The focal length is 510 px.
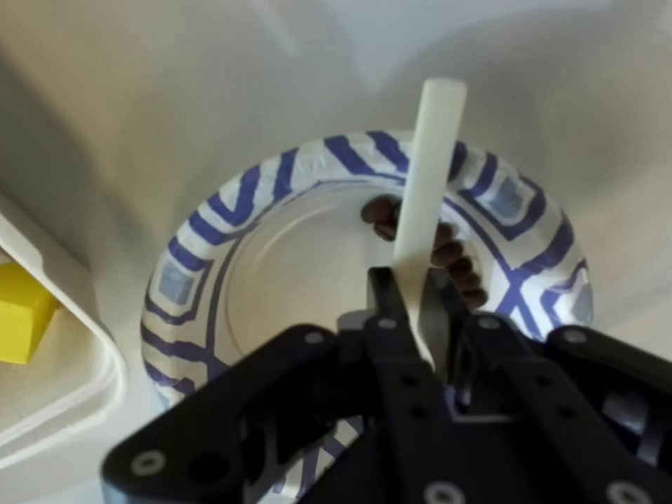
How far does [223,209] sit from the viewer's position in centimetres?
15.4

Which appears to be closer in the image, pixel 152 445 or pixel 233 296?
pixel 152 445

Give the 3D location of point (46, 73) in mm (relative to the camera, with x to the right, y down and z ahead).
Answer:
(-88, -55, 153)

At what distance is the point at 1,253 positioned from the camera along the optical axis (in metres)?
0.176

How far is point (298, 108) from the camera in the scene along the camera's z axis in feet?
0.543

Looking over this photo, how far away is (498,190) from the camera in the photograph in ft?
0.511

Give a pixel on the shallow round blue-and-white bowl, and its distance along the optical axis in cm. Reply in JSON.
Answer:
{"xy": [295, 273], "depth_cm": 19.8}

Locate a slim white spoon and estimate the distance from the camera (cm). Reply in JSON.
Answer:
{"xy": [429, 169], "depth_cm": 14.7}

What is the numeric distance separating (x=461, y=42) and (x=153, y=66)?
9.4 cm

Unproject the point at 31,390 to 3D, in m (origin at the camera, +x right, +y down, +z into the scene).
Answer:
(-0.112, 0.051, 0.185)

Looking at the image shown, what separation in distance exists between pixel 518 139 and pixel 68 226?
0.528ft

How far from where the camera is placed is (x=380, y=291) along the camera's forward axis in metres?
0.151

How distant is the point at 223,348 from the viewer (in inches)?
7.51

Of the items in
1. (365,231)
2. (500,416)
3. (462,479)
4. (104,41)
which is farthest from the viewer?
(365,231)

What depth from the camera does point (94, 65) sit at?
15.3 cm

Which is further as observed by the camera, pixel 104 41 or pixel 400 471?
pixel 104 41

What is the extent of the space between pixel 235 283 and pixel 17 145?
0.086 m

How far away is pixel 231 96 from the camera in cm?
16.2

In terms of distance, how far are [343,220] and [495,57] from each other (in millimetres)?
72
